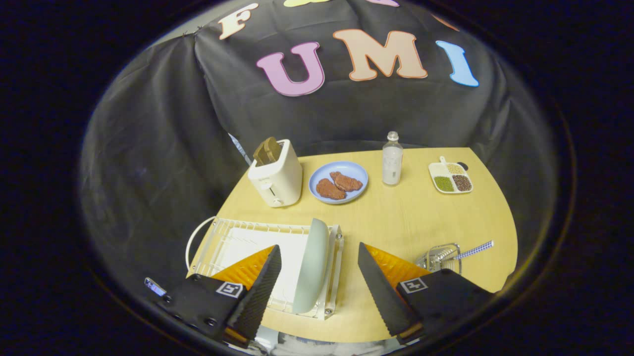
Between the spot at <285, 285> and the spot at <298, 210>, how far is it?
A. 61.8 cm
B. 298.0 cm
C. 135.7 cm
D. 28.1 cm
Answer: D.
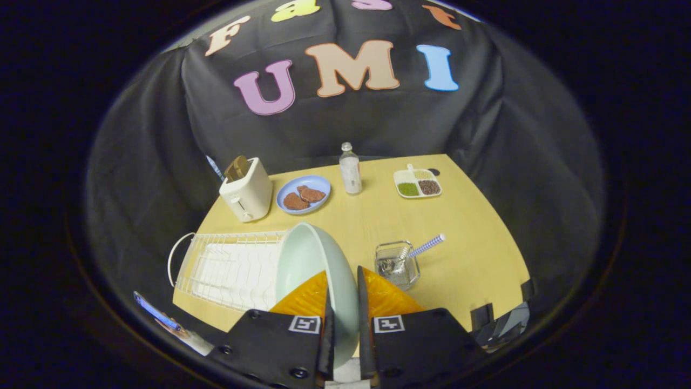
Between the spot at <232, 151> and the spot at <399, 174>, how far is it?
A. 136.9 cm
B. 88.8 cm
Answer: B.
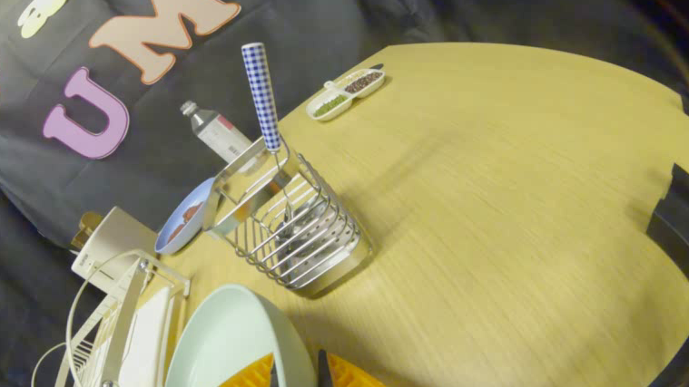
Between the spot at <343, 324> and the spot at <115, 157>, how far is it?
A. 28.9 cm
B. 52.0 cm
C. 93.5 cm
Answer: C.
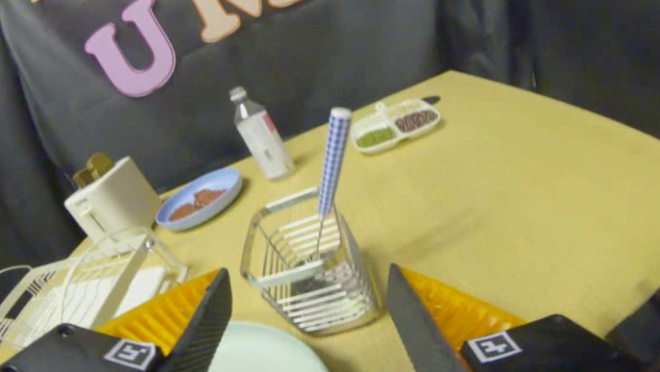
Between the spot at <182, 111> and the spot at <489, 294>, how far is it?
A. 89.9 cm
B. 64.0 cm
Answer: A.
